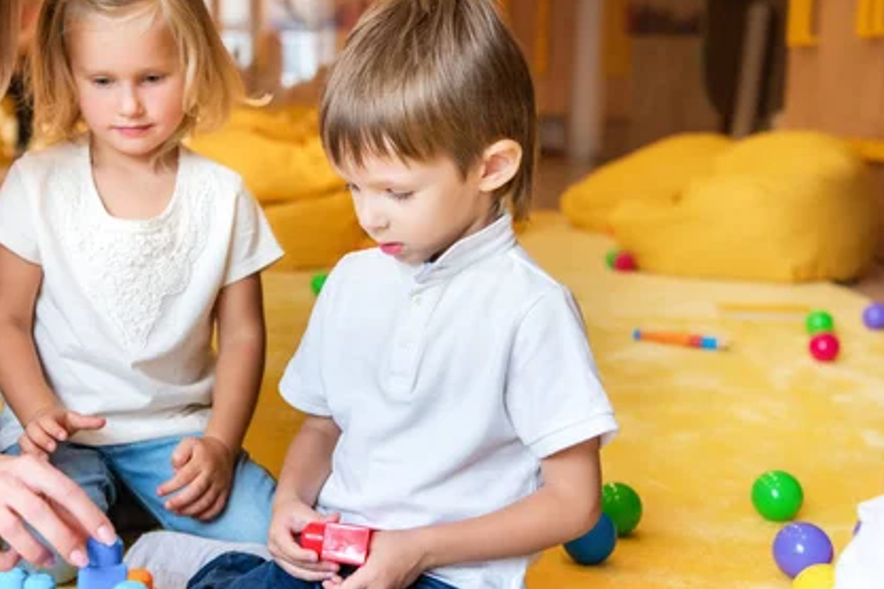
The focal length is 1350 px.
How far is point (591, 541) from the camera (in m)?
1.39
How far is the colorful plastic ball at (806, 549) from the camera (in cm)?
135.2
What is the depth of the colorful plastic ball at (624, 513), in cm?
147.2
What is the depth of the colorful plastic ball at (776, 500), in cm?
153.4
